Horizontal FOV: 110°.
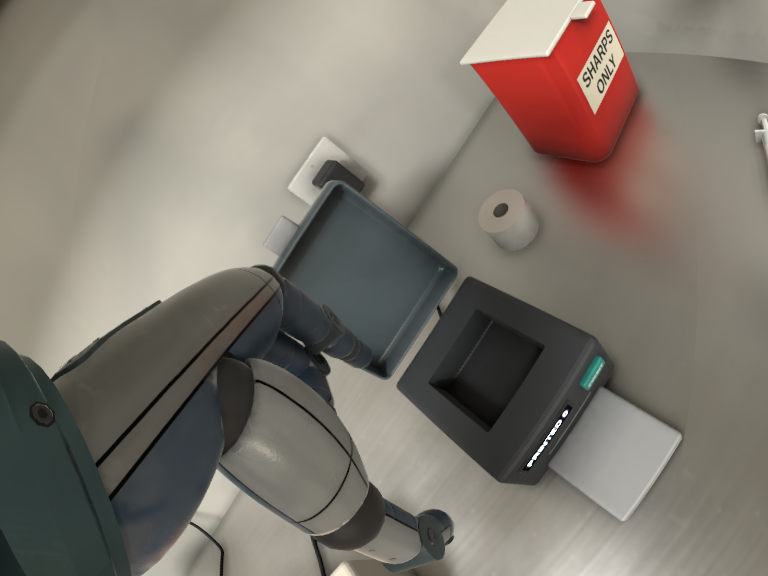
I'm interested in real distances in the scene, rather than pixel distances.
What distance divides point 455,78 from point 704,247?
43.4 cm

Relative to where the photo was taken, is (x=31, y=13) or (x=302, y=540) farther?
(x=302, y=540)

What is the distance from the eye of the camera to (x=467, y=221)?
0.516m

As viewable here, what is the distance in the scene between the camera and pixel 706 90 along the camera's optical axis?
32.3cm

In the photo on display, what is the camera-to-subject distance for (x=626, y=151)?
1.251ft

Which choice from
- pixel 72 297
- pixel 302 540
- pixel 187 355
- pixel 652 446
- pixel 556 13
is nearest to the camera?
pixel 187 355

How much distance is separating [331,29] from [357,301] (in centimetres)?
35.2

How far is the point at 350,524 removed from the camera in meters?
0.087

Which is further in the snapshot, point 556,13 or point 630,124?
point 630,124

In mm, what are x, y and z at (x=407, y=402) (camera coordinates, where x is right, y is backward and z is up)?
(27, -450, -133)

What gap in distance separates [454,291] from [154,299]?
37.2cm

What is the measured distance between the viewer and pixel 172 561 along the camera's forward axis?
22.59 inches

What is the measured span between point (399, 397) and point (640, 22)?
0.670 meters

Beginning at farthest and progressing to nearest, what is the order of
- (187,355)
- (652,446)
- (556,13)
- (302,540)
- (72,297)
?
(302,540) → (72,297) → (556,13) → (652,446) → (187,355)

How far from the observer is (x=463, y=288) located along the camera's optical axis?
0.370m

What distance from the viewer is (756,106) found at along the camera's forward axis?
10.57 inches

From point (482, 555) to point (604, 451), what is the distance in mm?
149

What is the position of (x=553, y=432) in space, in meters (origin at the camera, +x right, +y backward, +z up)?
(0.128, -0.269, -0.109)

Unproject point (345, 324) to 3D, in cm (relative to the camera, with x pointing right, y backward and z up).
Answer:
(-3.6, -36.7, -3.4)

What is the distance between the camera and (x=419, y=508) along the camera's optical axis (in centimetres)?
37.1

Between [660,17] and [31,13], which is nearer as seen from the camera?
[31,13]

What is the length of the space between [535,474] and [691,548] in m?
0.149

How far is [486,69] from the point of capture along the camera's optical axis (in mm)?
372
